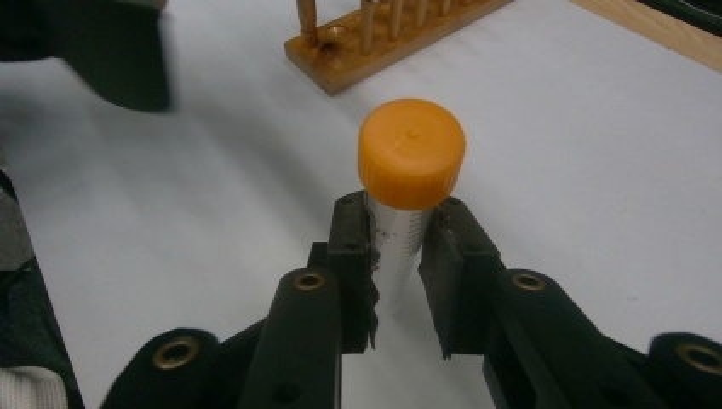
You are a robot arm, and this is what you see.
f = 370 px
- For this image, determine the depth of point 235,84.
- 30.6 centimeters
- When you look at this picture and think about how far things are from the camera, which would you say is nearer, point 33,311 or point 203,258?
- point 203,258
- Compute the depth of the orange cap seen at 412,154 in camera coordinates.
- 6.5 centimeters
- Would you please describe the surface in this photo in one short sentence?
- The surface is flat, smooth and whitish.
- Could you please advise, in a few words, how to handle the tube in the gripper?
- Keep upright and grip gently.
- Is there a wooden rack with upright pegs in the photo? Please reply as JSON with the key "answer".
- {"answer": "yes"}
